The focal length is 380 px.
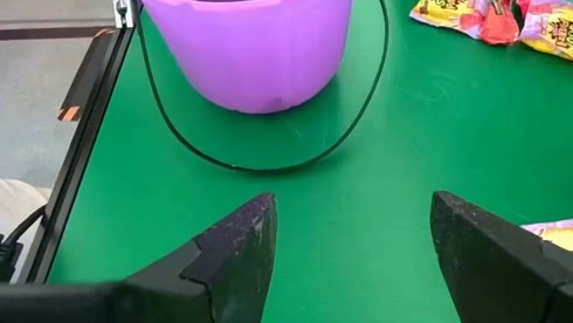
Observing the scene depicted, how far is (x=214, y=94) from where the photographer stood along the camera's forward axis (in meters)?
0.312

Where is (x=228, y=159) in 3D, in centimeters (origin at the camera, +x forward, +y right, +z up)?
(32.4, -4.8, 0.2)

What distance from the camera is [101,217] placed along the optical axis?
1.012 ft

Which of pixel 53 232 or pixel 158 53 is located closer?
pixel 53 232

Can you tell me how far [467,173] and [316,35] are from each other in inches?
6.42

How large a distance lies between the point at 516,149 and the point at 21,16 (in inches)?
84.30

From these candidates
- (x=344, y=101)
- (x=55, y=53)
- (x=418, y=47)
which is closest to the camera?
(x=344, y=101)

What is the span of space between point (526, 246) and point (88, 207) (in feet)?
1.044

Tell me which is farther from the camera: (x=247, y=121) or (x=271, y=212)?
(x=247, y=121)

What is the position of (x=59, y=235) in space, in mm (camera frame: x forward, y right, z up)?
(301, -171, -56)

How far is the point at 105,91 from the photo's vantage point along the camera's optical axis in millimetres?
378

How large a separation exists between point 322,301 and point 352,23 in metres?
0.286

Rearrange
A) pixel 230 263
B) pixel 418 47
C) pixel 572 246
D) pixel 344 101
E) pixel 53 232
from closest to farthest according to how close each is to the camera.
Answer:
1. pixel 230 263
2. pixel 572 246
3. pixel 53 232
4. pixel 344 101
5. pixel 418 47

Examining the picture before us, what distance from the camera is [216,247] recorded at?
74mm

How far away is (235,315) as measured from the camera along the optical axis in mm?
72

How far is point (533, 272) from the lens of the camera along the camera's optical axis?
0.198 feet

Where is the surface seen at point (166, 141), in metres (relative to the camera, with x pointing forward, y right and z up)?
(0.341, -0.104, 0.018)

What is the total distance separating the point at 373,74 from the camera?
1.183ft

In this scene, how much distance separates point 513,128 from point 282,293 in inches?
9.43

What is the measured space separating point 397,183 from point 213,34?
176 millimetres

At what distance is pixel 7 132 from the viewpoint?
1434 millimetres

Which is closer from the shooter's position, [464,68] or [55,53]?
[464,68]

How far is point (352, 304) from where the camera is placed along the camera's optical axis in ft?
0.838
